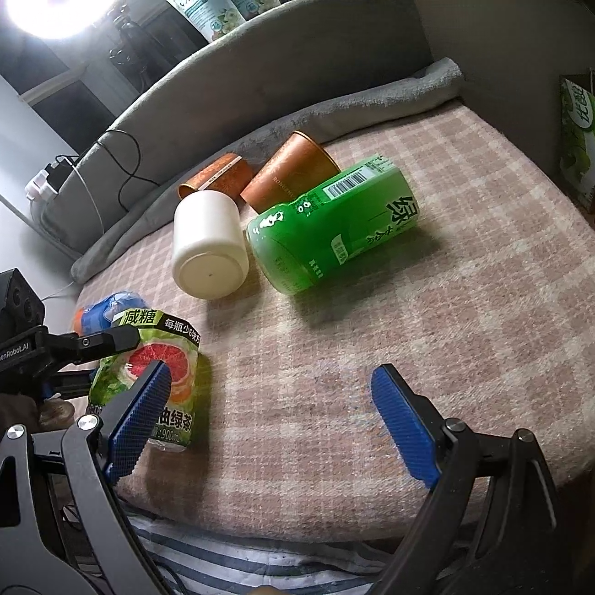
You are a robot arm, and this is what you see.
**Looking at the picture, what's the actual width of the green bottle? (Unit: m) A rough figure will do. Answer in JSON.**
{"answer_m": 0.05}

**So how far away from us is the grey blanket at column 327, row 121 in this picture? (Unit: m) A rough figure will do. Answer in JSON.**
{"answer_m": 0.30}

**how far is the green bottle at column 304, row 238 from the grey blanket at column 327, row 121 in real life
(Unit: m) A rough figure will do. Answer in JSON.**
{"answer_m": 0.22}

